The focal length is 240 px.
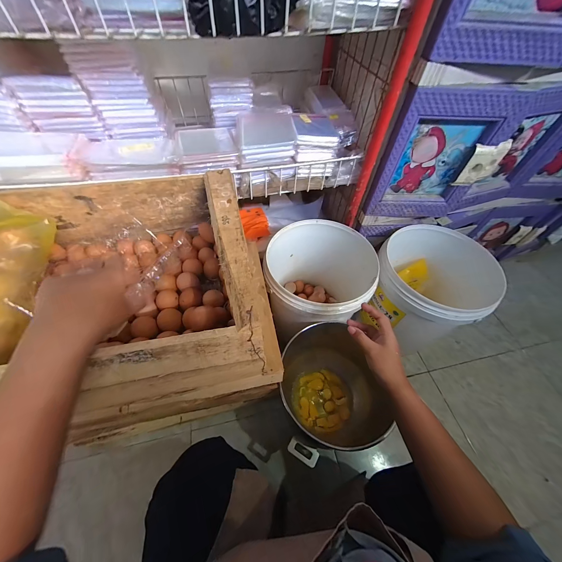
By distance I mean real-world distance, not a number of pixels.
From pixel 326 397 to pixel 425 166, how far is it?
0.71 meters

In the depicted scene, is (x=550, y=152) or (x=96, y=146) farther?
(x=550, y=152)

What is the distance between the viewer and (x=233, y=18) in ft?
1.18

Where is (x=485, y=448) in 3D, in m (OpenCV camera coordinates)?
(0.600, 0.491, 0.697)

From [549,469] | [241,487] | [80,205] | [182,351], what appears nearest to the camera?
[182,351]

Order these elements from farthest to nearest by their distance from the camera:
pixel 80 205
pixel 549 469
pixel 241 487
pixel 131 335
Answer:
pixel 549 469
pixel 80 205
pixel 131 335
pixel 241 487

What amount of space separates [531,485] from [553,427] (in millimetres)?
196

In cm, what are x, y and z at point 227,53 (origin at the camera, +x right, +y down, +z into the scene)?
(-14.2, -61.0, 63.8)

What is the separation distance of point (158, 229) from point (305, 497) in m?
0.79

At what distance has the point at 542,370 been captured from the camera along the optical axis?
0.83m

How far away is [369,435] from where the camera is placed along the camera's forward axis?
0.66m

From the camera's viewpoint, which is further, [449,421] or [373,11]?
[449,421]

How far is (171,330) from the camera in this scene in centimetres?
44.1

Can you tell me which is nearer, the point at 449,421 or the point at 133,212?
the point at 133,212

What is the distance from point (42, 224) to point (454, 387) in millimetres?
1159

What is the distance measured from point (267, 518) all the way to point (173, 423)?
380mm

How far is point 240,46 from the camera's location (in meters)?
0.63

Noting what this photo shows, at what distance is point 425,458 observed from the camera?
352 millimetres

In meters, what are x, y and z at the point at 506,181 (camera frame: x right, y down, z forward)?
(0.688, -0.302, 0.724)

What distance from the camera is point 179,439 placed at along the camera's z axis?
683mm

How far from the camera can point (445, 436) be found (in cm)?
34.1

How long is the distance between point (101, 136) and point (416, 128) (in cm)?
73.0

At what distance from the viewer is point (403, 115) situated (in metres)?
0.51
